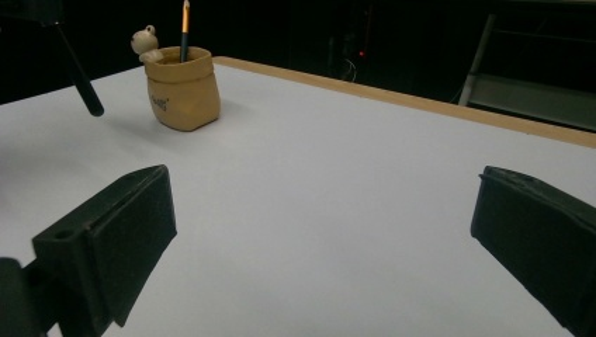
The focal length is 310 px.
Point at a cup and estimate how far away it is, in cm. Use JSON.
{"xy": [183, 90], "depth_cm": 32.4}
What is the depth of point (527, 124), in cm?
39.3
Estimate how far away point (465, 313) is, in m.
0.167
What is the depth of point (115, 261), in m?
0.065
